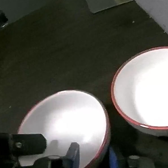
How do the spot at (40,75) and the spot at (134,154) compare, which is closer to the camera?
the spot at (134,154)
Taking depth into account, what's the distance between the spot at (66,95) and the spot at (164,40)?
14.7 cm
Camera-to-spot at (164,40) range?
24.6 cm
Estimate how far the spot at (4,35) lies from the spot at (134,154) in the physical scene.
44.2 cm
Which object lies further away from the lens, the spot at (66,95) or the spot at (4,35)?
the spot at (4,35)
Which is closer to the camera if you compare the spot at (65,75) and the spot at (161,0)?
the spot at (161,0)
